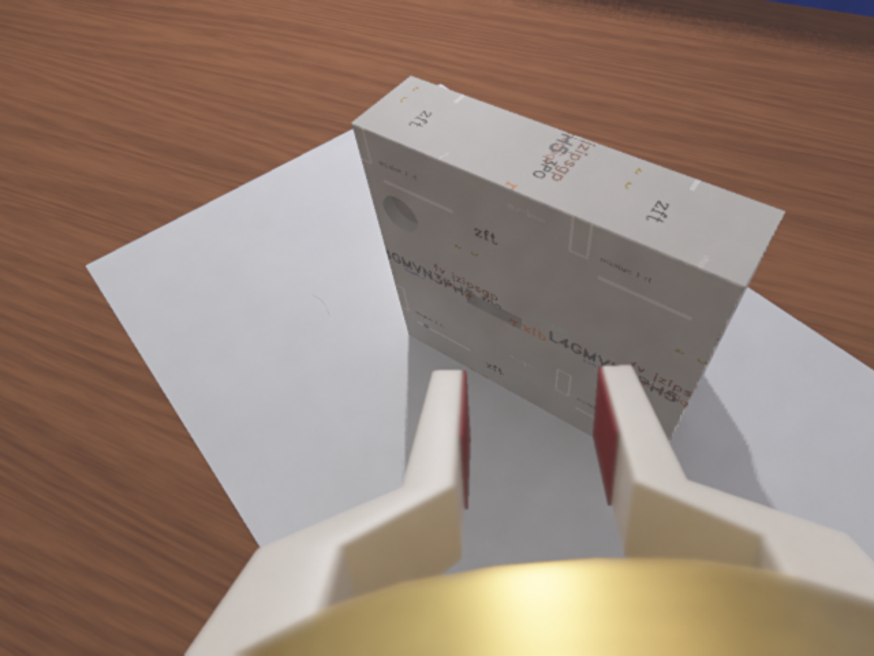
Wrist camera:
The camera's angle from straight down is 36°.
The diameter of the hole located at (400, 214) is 2 centimeters.
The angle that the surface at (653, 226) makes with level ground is 0°.
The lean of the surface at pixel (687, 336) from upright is 0°.
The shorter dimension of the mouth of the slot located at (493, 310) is 1 centimeter.
